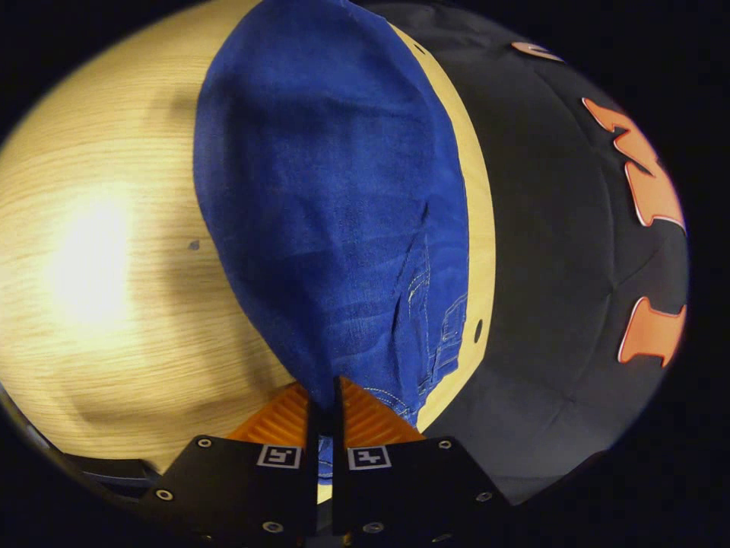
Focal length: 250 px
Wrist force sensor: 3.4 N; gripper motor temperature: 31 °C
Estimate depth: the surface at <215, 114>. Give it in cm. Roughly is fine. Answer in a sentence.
The surface at <215, 114> lies at roughly 7 cm from the camera.
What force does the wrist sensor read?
The wrist force sensor reads 3.4 N.
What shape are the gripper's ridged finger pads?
They look roughly triangular.
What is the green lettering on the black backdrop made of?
The lettering is orange, not green.
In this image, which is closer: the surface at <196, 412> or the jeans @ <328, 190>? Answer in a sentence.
Weighing the surface at <196, 412> against the jeans @ <328, 190> for camera distance, the nearer is the surface at <196, 412>.
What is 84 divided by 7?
It's 12.
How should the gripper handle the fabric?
Pinch an edge firmly and lift slowly.
